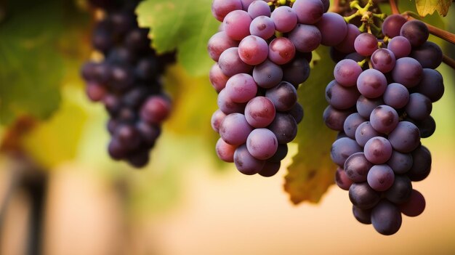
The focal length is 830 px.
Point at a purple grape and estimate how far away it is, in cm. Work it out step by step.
Location: (386, 218)
Edges: (381, 200), (391, 234)
Size in pixels = √((391 - 381)² + (234 - 200)²) = 35 px
Real size ≈ 2.1 cm
Depth = focal length × real size / size in pixels = 830 × 2.1 / 35 = 49.8 cm
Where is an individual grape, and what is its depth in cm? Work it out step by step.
Location: (420, 164)
Edges: (416, 181), (424, 146)
Size in pixels = √((424 - 416)² + (181 - 146)²) = 36 px
Real size ≈ 2.1 cm
Depth = focal length × real size / size in pixels = 830 × 2.1 / 36 = 48.4 cm
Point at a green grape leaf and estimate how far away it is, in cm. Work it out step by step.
Location: (313, 139)
Edges: (306, 200), (322, 47)
Size in pixels = √((322 - 306)² + (200 - 47)²) = 154 px
Real size ≈ 11.0 cm
Depth = focal length × real size / size in pixels = 830 × 11.0 / 154 = 59.3 cm
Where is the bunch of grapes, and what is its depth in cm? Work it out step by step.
Location: (384, 119)
Edges: (378, 230), (393, 14)
Size in pixels = √((393 - 378)² + (230 - 14)²) = 217 px
Real size ≈ 12.9 cm
Depth = focal length × real size / size in pixels = 830 × 12.9 / 217 = 49.3 cm
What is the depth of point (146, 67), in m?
0.698
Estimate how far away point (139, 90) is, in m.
0.704
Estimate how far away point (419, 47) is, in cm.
50.9
